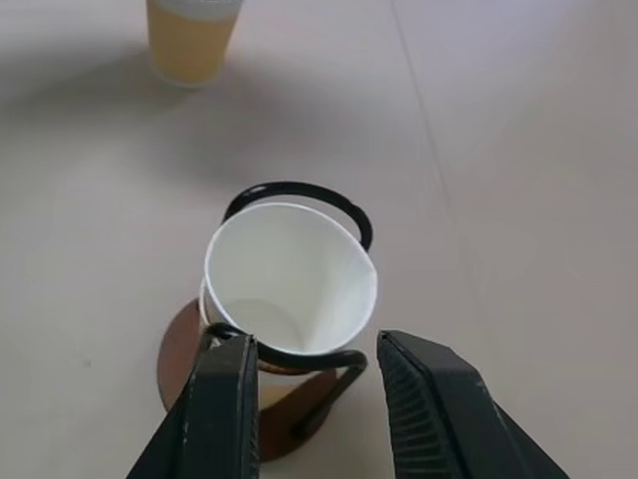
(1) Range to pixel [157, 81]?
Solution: Roughly 47.0 cm from the viewpoint.
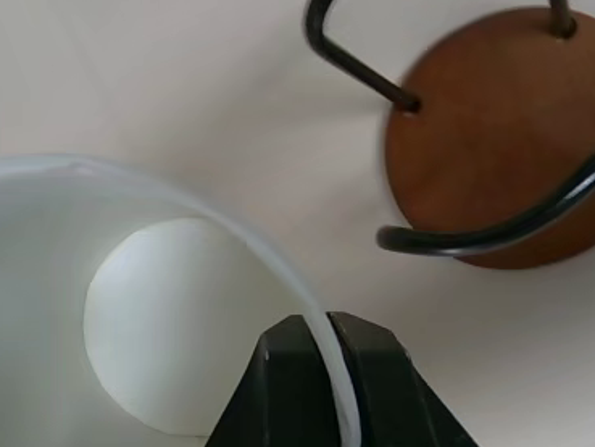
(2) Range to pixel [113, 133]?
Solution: Roughly 31.8 cm from the viewpoint.
